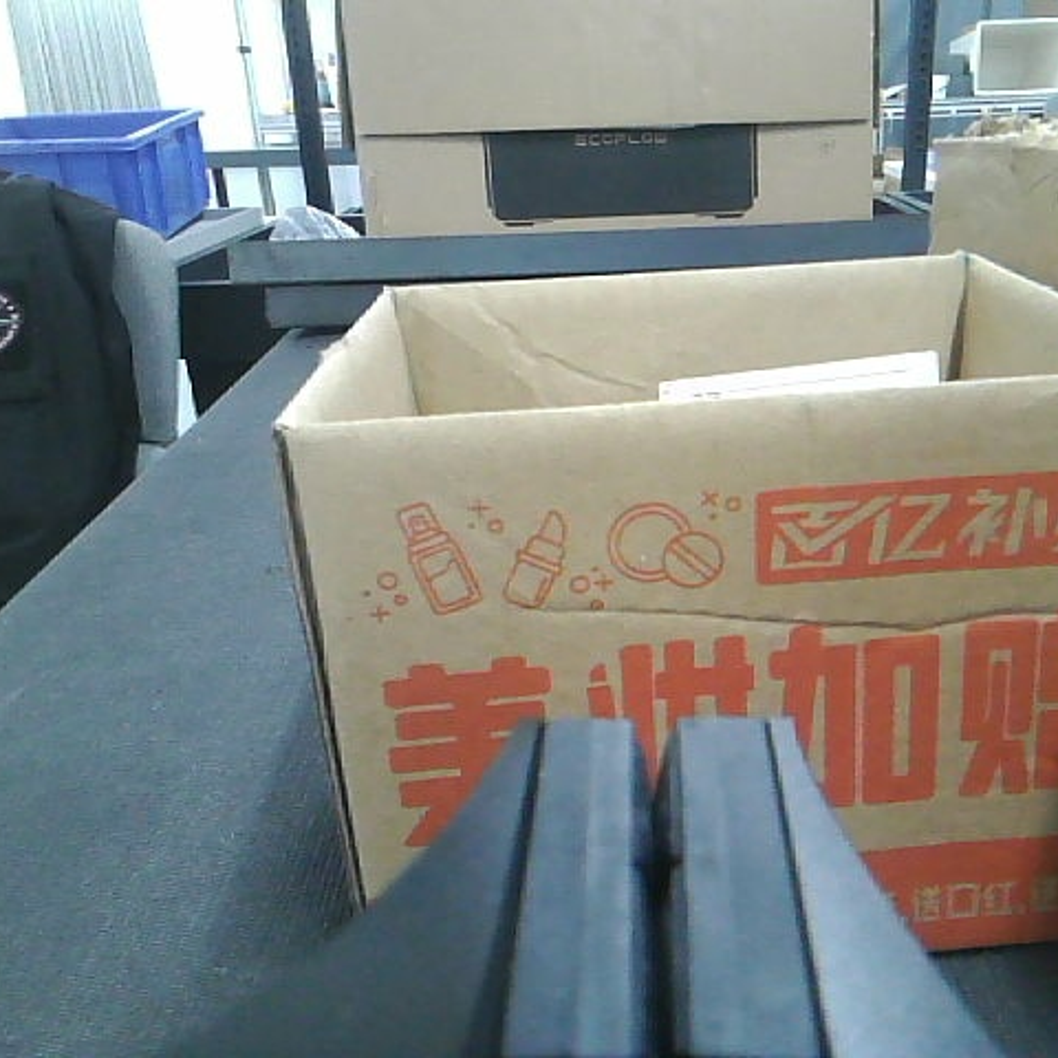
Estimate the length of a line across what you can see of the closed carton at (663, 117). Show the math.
Physical size: about 47.6 cm
Edge pixels: (353, 117), (871, 117)
Apparent size = 871 - 353 = 518 px
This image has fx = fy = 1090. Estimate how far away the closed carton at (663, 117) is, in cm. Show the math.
Distance = focal length * physical size / apparent size = 1090 * 47.6 / 518 = 100.2 cm
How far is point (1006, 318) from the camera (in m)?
0.372
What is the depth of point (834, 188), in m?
1.044
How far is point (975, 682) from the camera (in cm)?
27.4
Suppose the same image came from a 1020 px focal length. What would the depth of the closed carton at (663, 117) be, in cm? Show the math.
Distance = focal length * physical size / apparent size = 1020 * 47.6 / 518 = 93.7 cm
